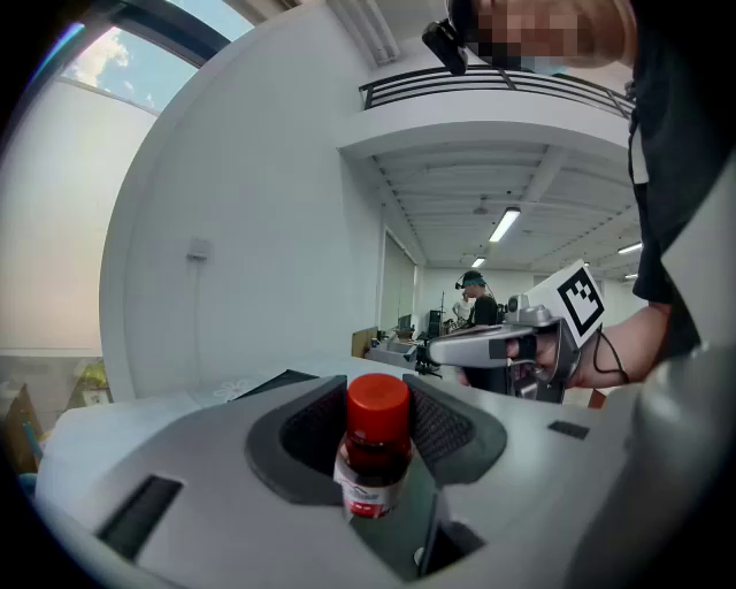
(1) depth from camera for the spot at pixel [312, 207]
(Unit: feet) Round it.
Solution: 4 feet.
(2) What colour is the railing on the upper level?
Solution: Black
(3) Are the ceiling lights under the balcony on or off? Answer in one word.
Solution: On
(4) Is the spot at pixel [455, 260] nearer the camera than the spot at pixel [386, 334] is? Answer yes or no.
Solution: No.
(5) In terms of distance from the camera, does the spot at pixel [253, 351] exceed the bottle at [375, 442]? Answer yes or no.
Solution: Yes.
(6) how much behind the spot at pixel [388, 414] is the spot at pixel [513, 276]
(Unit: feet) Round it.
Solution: 14 feet.
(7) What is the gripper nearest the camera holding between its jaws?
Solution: A small bottle
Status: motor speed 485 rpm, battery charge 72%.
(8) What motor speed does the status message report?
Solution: The motor speed is reported as 485 rpm.
